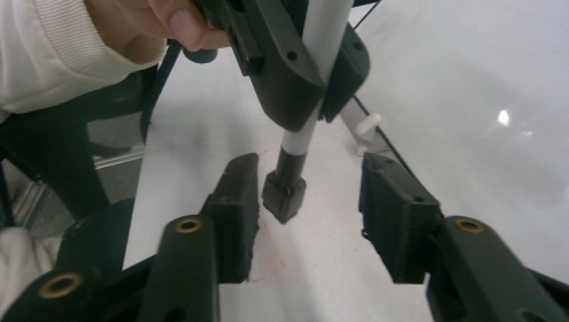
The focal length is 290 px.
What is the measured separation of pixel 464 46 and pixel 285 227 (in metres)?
0.182

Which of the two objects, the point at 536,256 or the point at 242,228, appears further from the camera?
the point at 536,256

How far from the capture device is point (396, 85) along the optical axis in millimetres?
236

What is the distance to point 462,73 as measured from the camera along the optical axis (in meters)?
0.198

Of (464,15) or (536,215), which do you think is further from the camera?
(464,15)

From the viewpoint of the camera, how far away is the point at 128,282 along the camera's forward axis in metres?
0.062

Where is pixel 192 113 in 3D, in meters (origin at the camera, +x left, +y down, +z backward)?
(0.105, -0.054, -0.336)

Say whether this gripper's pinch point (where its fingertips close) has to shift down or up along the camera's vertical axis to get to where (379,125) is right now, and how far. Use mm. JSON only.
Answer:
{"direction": "up", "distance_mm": 35}

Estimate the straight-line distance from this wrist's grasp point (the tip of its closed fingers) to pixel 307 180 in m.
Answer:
0.134

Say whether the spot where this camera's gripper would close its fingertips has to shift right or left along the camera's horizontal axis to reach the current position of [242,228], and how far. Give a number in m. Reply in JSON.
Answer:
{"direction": "left", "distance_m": 0.019}

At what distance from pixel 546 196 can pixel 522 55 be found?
88 millimetres

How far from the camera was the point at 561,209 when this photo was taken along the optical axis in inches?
5.32

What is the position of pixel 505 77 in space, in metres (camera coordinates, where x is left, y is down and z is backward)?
(-0.134, -0.051, -0.176)

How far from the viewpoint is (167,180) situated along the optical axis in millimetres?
269

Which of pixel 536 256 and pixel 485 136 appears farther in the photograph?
pixel 485 136

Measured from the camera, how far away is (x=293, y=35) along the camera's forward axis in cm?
8.9

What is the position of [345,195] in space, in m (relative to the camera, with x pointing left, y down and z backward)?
(-0.049, 0.027, -0.231)

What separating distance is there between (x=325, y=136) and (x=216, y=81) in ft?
0.582

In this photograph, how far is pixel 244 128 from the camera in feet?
1.001

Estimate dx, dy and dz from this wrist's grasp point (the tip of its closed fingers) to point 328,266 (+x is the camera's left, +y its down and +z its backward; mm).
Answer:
(-21, 64, -82)

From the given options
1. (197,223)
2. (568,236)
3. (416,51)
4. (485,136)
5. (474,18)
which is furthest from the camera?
(416,51)

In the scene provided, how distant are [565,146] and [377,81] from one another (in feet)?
0.454

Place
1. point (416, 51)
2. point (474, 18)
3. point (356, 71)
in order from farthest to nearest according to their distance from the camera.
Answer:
point (416, 51)
point (474, 18)
point (356, 71)

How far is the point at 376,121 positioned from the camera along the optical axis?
0.756 ft

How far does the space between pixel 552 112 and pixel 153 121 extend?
13.53 inches

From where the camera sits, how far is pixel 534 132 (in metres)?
0.154

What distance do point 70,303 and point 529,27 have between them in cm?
24.9
